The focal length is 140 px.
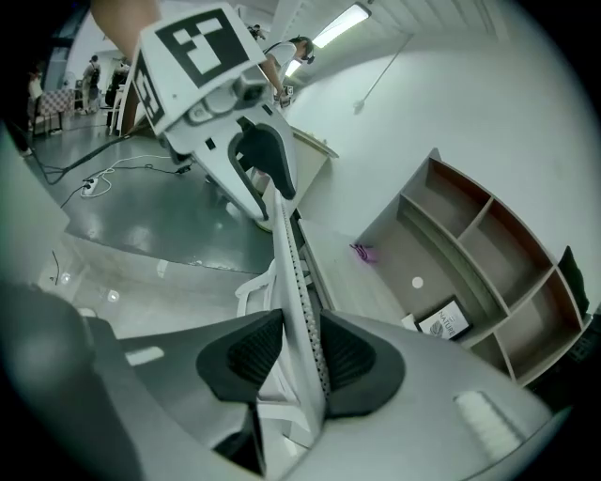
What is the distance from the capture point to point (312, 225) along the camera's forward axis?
60.6 cm

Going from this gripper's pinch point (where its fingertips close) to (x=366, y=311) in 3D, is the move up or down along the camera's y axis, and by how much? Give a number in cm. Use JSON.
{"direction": "down", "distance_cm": 16.4}

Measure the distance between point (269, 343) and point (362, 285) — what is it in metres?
0.483

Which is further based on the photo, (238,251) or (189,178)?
(189,178)

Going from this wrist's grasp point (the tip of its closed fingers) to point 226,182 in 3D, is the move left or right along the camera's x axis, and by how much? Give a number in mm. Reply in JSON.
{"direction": "left", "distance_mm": 56}

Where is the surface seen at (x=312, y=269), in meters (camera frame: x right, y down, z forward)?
(0.043, 0.101, 0.518)

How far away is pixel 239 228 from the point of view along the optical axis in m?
1.015

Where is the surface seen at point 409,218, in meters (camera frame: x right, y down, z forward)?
(0.523, -0.112, 0.576)

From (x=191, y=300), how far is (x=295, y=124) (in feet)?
10.395

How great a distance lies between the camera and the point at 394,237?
63.1 centimetres

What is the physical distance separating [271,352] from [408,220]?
75.9 centimetres

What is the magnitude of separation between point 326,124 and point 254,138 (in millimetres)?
1818

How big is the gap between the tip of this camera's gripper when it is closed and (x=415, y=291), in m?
0.668

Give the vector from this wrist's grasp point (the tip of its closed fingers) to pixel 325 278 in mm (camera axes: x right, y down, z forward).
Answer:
(80, 56, 302)

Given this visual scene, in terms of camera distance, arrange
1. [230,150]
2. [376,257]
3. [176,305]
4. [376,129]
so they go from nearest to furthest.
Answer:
1. [230,150]
2. [176,305]
3. [376,257]
4. [376,129]

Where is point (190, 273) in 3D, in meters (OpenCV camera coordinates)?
(-0.559, 0.162, 0.604)

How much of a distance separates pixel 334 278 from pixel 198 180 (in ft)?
5.035

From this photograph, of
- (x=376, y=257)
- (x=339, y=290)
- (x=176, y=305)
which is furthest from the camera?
(x=376, y=257)

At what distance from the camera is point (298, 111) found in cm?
239.5

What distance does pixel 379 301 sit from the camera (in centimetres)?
46.9

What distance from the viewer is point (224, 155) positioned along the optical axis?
0.101 meters

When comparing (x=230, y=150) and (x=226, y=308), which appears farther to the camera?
(x=226, y=308)

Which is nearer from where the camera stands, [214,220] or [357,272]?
[357,272]

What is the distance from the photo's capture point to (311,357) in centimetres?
7.7

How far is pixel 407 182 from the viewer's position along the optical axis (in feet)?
1.642

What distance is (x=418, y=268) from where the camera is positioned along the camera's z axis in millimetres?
514

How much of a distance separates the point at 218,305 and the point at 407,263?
35.46 inches
